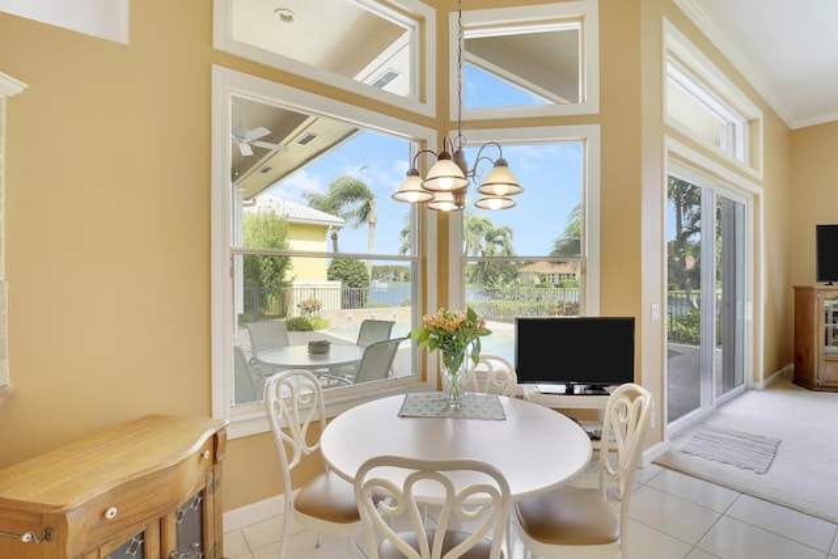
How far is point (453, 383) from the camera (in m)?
1.96
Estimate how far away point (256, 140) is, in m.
2.33
